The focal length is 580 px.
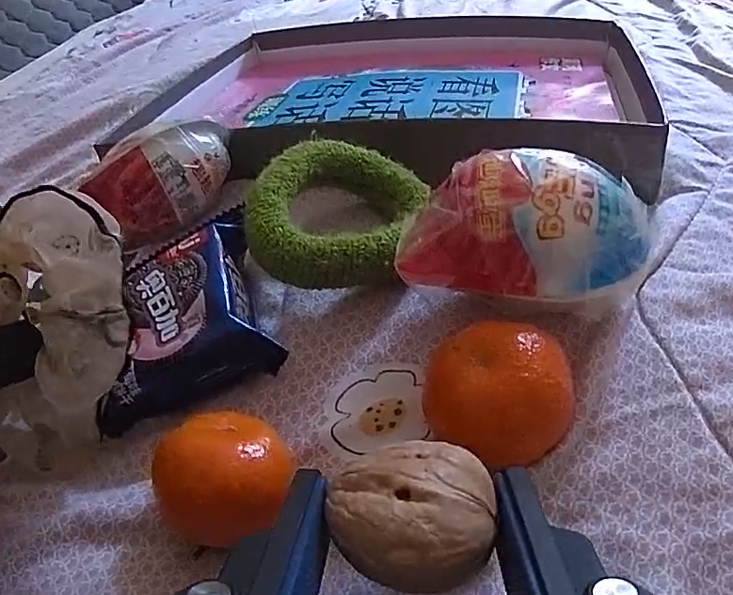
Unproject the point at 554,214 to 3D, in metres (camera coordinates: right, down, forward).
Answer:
(0.052, -0.023, 0.153)

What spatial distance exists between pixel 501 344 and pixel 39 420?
140mm

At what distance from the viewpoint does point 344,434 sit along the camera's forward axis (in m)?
0.165

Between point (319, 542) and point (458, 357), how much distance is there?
0.063 meters

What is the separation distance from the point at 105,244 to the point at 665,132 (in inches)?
8.73

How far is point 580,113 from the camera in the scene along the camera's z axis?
30.5 cm

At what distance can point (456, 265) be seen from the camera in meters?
0.164

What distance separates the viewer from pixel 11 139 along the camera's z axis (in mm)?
450

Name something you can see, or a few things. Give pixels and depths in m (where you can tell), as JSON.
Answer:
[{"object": "blue cookie packet", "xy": [190, 328], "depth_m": 0.174}, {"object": "green fuzzy ring", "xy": [331, 222]}, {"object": "shallow dark box", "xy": [642, 140], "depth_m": 0.223}, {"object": "walnut", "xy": [413, 516], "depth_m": 0.097}]

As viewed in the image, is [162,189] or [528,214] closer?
[528,214]

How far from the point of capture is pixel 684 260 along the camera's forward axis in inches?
7.71

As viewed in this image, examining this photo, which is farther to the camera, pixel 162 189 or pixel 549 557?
pixel 162 189

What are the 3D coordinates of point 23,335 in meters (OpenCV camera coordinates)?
(-0.106, 0.010, 0.155)

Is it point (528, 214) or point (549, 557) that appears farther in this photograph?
point (528, 214)

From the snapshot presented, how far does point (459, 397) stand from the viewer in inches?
5.49

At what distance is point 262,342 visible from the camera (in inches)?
6.81

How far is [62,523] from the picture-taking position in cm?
14.6

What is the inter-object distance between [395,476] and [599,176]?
0.111 metres
